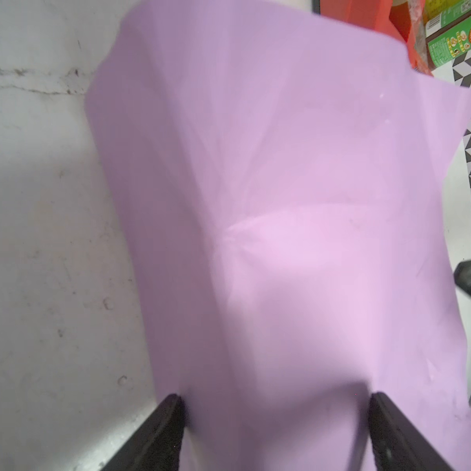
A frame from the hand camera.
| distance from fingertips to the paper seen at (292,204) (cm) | 6.7 |
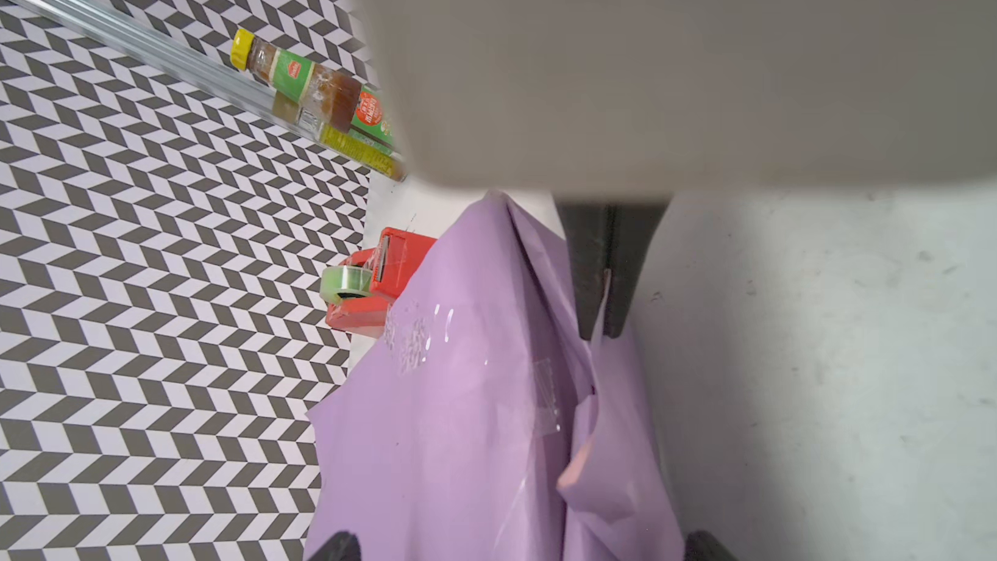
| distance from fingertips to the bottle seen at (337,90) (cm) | 44.5 |
